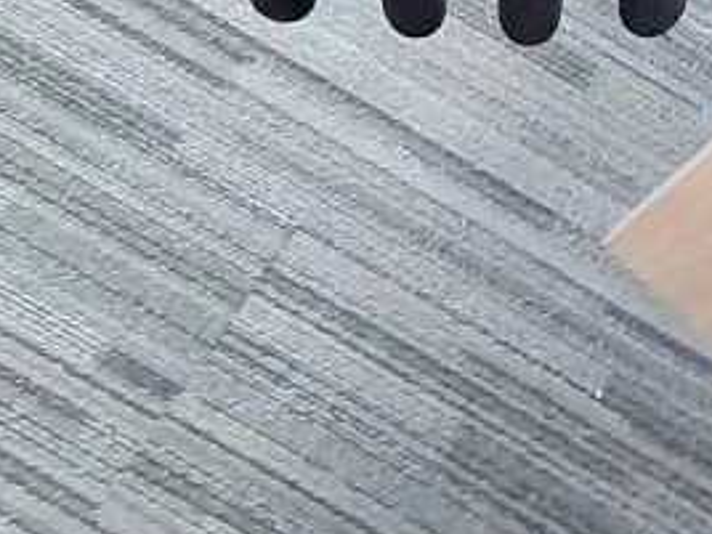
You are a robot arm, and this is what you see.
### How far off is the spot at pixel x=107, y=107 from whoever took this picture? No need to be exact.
~54 cm

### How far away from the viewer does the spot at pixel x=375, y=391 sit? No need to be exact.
~50 cm

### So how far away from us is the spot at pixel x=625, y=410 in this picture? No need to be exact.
~51 cm

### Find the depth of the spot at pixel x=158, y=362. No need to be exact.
~50 cm

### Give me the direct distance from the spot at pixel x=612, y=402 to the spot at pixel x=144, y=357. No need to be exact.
~28 cm

